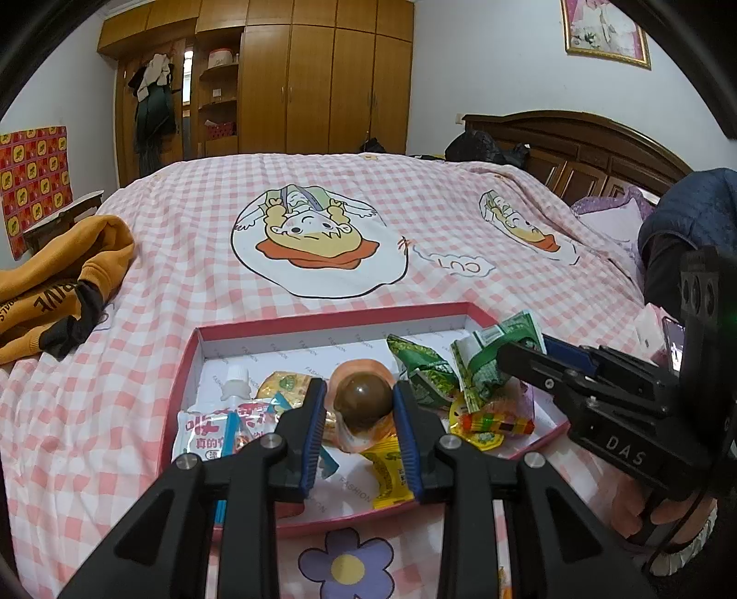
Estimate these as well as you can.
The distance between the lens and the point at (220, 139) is 2038 mm.
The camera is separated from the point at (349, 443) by 113 mm.
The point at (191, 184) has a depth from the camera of 487 mm.
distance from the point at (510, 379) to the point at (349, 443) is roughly 122 mm
